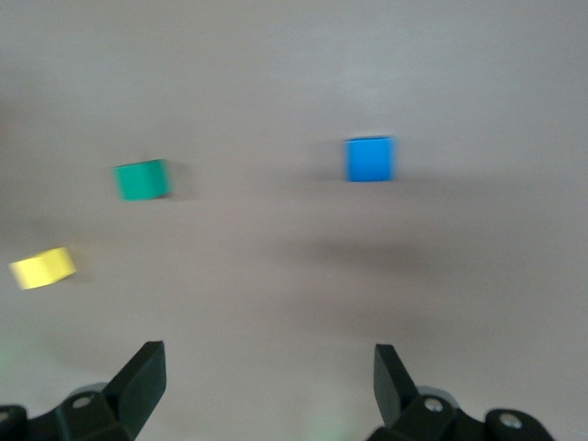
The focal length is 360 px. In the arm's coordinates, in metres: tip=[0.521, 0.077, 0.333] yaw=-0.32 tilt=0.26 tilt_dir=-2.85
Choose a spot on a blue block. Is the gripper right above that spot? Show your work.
Blue block: pixel (370, 155)
Going straight down, the gripper lands at: (339, 201)
Gap right in the picture ~ 0.039 m
Gap up in the picture ~ 0.066 m
Picture right, in the arm's axes = (cos(yaw), sin(yaw)) = (cos(-0.32), sin(-0.32)) = (0.949, -0.315)
Picture up, in the arm's axes = (-sin(yaw), cos(yaw)) = (0.315, 0.949)
Move = gap right * picture right + gap up * picture up = 0.039 * (0.949, -0.315) + 0.066 * (0.315, 0.949) = (0.058, 0.050) m
New position = tip + move = (0.521, 0.077) + (0.058, 0.050) = (0.579, 0.127) m
Length of the move = sqrt(0.058**2 + 0.050**2) = 0.077 m
Lined up (within 0.02 m)? 0.077 >= 0.02, so no
